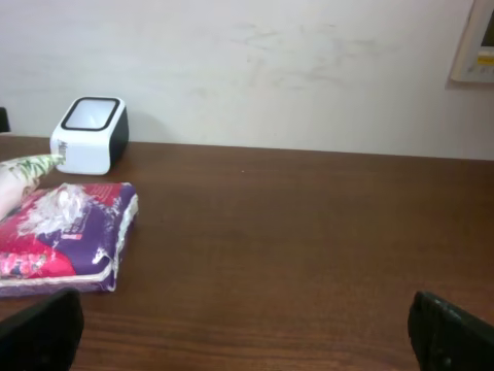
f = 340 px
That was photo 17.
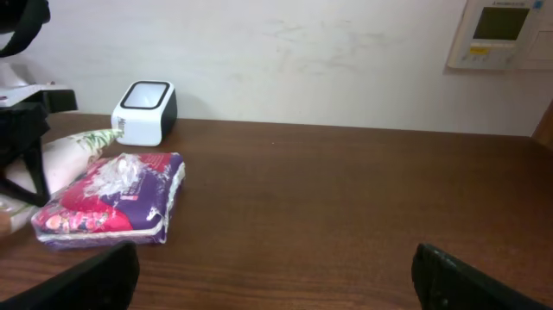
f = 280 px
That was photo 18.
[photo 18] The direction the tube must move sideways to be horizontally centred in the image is right.
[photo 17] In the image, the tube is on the left.
